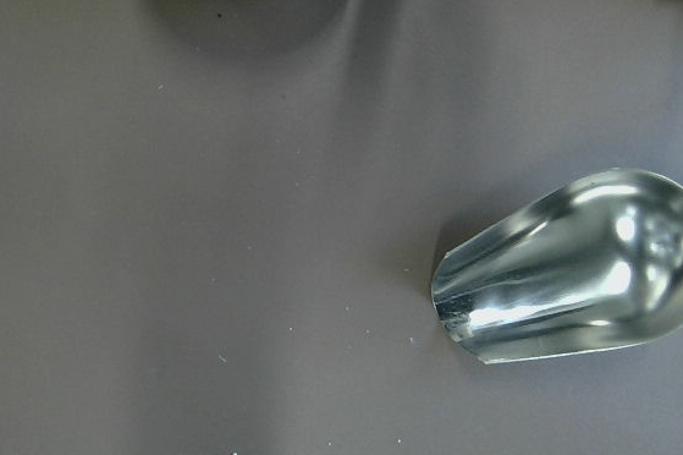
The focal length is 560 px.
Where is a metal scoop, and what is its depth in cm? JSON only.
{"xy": [582, 273], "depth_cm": 32.0}
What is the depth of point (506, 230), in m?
0.327
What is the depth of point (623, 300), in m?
0.317
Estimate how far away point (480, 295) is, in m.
0.334
